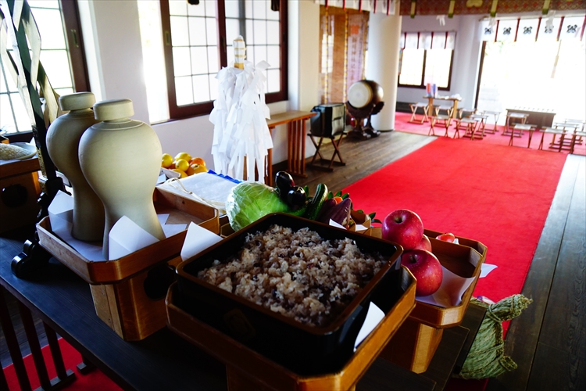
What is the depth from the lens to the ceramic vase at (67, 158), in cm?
84.8
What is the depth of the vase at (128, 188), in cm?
77.6
